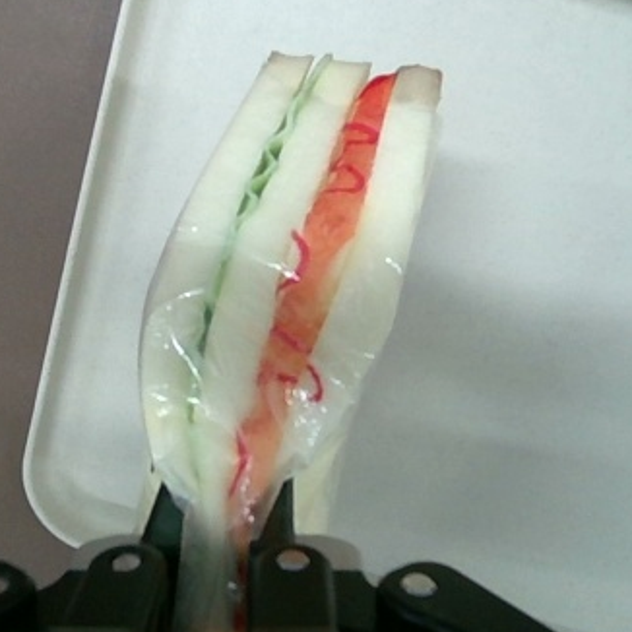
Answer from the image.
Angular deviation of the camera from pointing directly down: 13 deg
